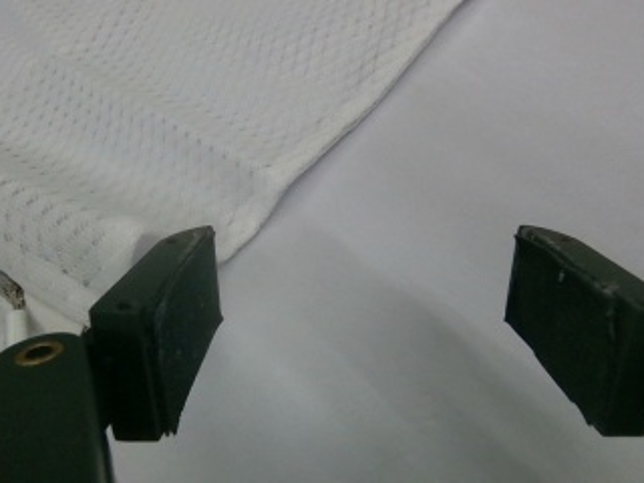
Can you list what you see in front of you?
I see a piece of white mesh fabric with a finished edge, and the dark fingers of my gripper.
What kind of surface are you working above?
I am above a plain, smooth, whitish surface.
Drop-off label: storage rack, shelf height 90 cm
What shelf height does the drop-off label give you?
90 cm
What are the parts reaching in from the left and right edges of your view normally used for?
They are used for grasping and holding objects.
what is distance of the point at (127, 166) to the camera
I need it in centimeters.
17.3 centimeters
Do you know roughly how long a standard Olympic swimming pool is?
50 metres
